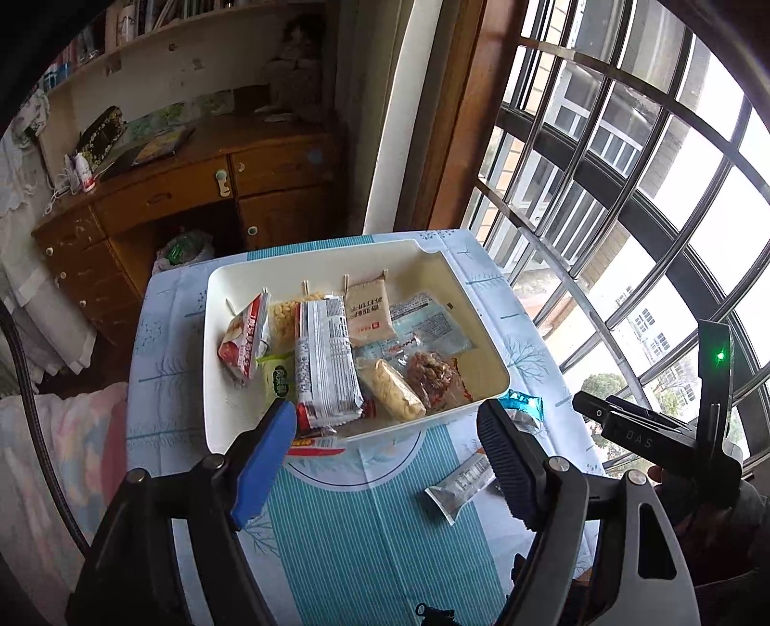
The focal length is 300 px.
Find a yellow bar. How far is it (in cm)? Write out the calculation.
Location: (397, 390)
Edges: (365, 359), (414, 420)
Span in pixels = sqrt((414 - 365)^2 + (420 - 359)^2) = 78 px
True span: about 7.8 cm
Depth = focal length * true span / span in pixels = 300 * 7.8 / 78 = 30.0 cm
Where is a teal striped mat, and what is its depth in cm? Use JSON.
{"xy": [380, 535], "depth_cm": 26.3}
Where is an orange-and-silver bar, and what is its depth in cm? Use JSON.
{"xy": [460, 487], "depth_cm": 28.5}
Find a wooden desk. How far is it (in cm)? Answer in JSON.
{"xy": [183, 193], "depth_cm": 65.2}
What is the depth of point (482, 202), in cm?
71.3
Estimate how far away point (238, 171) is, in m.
0.683
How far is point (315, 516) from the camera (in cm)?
26.7
